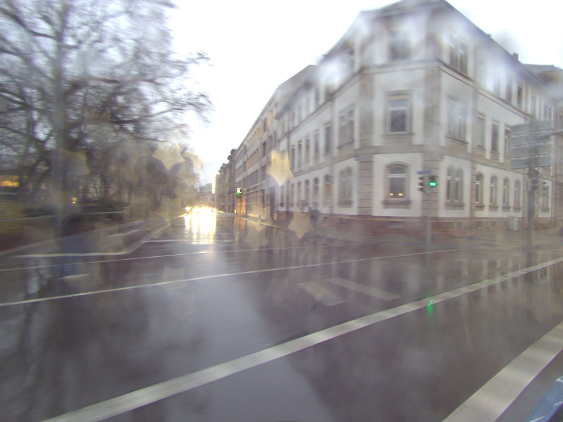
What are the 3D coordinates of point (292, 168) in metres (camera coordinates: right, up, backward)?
(1.21, 4.21, -36.23)

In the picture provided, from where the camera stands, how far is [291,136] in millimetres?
37271

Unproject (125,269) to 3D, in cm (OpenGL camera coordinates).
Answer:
(-359, -130, -811)

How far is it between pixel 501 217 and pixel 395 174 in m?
10.9

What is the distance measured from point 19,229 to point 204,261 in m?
8.38

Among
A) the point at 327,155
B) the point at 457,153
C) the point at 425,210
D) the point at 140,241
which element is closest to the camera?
the point at 140,241

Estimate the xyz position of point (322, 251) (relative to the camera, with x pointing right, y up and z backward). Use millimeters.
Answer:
(3155, -2985, -26868)

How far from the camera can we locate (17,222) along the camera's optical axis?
1242 cm

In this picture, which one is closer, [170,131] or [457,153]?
[457,153]

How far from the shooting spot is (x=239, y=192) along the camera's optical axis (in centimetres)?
7663

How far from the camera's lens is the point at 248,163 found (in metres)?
71.0

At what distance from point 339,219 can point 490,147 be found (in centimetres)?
1130

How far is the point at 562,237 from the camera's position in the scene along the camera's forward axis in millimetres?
19848

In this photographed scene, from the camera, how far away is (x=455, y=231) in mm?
19860

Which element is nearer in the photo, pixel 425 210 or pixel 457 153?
pixel 425 210

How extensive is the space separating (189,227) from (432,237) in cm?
1486

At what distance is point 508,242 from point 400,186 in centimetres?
583

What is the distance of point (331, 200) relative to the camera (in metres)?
24.6

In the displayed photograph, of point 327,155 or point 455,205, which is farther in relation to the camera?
point 327,155

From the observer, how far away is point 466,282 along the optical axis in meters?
20.7

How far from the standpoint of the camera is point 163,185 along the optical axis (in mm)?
56380

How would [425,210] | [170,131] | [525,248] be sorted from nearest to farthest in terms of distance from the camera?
[525,248] → [425,210] → [170,131]

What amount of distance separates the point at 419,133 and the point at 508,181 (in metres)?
12.2
